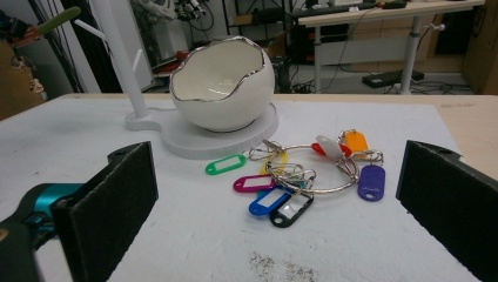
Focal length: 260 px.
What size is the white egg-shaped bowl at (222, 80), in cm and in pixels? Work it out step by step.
Real span ≈ 12.4 cm
Edge pixels: (177, 106), (272, 66)
Span in the image = √((272 − 177)² + (106 − 66)²) = 103 px
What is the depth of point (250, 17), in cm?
272.5
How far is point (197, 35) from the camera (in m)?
3.02
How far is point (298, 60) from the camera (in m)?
2.69
